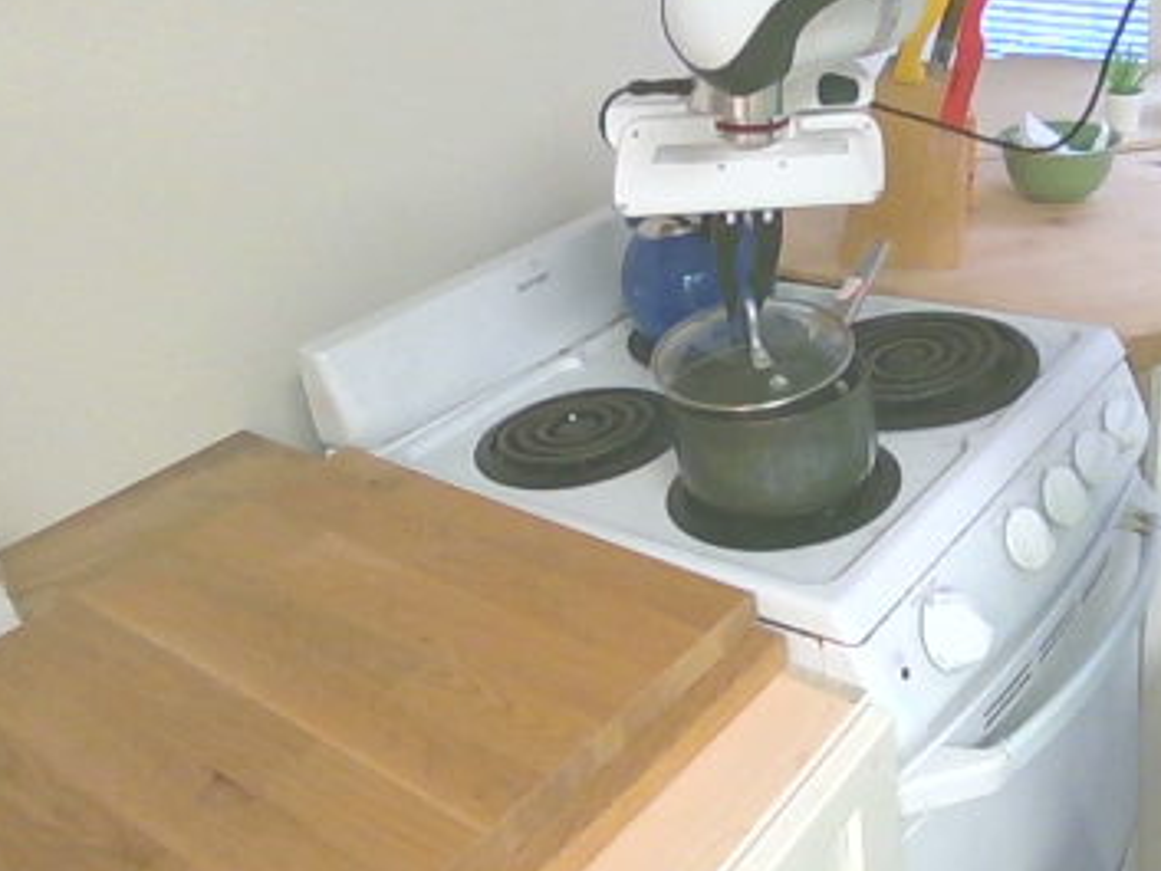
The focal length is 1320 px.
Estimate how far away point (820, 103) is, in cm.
92.0
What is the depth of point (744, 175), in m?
0.95
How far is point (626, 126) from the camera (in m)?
0.92
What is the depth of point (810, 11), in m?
0.73
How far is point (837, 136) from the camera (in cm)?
95.3
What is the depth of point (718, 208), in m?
0.96
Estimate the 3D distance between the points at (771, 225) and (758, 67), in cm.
23.1
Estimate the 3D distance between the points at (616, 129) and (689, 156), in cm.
5.4
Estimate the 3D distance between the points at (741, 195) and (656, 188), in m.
0.06
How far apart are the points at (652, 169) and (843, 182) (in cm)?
14.0
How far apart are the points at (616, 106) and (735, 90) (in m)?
0.17
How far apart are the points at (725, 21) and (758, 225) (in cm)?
24.8
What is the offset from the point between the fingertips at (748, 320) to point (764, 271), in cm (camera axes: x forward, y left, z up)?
-2.9, -1.3, 3.7
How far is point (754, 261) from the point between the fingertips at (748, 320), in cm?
5.6
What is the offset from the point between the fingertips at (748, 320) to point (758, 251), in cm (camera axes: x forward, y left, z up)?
-3.7, -0.8, 5.2
